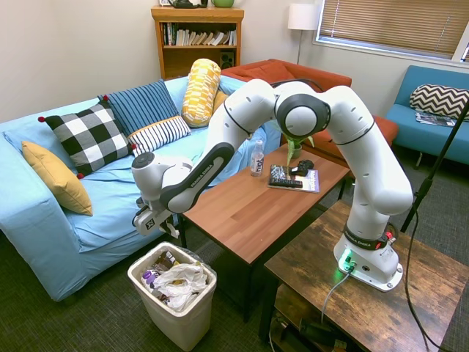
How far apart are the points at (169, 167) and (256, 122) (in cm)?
28.3
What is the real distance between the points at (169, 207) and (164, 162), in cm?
13.3
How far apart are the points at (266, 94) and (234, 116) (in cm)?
9.5
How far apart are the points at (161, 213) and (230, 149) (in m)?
0.365
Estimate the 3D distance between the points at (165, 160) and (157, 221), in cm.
23.1
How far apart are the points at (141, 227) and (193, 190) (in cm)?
25.0
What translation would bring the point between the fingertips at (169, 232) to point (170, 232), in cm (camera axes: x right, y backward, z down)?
0.6, 1.7, -0.3
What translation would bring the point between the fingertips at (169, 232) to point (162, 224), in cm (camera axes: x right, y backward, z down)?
-0.9, 7.1, -4.1
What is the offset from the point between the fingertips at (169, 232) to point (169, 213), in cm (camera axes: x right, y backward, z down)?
1.7, 7.4, -7.8
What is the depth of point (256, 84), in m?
0.706
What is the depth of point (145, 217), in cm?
89.7
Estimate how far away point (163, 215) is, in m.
0.960
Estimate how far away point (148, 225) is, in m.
0.921
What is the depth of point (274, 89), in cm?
72.7
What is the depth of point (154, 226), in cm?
94.4
